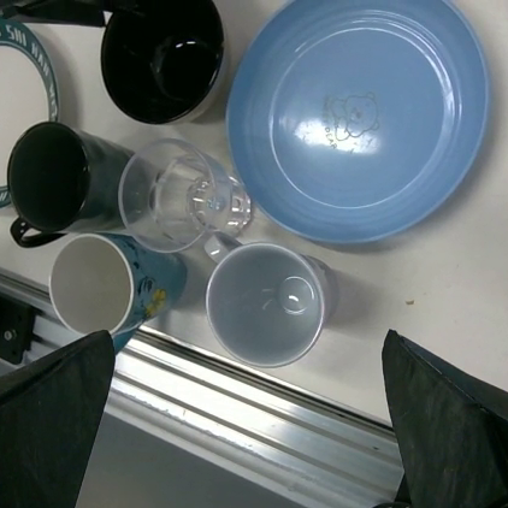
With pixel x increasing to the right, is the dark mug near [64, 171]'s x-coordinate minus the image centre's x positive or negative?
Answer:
Negative
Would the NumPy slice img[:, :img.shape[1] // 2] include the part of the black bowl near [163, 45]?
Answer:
Yes
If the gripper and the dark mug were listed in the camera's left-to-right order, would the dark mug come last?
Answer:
No
